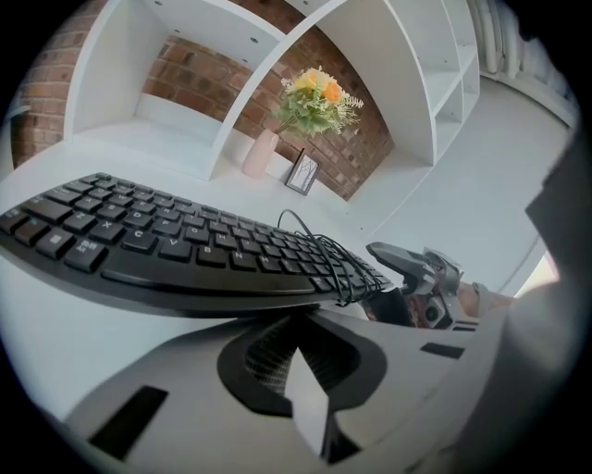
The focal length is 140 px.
[request] Can you tell how far the point at [387, 220] is from the camera? Reply in plain English.
[reply] The distance from the camera to the point at [387, 220] is 23.3 in.
[request] So how much further back is the point at [339, 168] than the point at [274, 179], then? Reply in plain English.
[reply] The depth of the point at [339, 168] exceeds that of the point at [274, 179] by 8.5 in.
[request] Judging from the image, how far is the point at [339, 168] from the point at [367, 194]? Reply in plain English.
[reply] The straight-line distance between the point at [339, 168] and the point at [367, 194] is 7.8 in.
[request] What distance separates the point at [233, 185] from the point at [274, 179]? Reply in plain English.
[reply] The real-world distance between the point at [233, 185] and the point at [274, 179] is approximately 9.2 in.
[request] From where this photo was taken, how far away is the point at [250, 115]? Reply in plain English.
[reply] The point at [250, 115] is at a depth of 14.2 in.
[request] What is the true 3D distance from the point at [250, 115] to the point at [387, 220]? Reply in plain English.
[reply] distance from the point at [250, 115] to the point at [387, 220] is roughly 27.7 in
[request] From where the camera is, is the point at [233, 185] the more distant one compared to the point at [188, 176]? (Y/N)
[reply] Y
[request] Less than 60 in from the camera: is that where the point at [367, 194] is? (Y/N)
[reply] Y
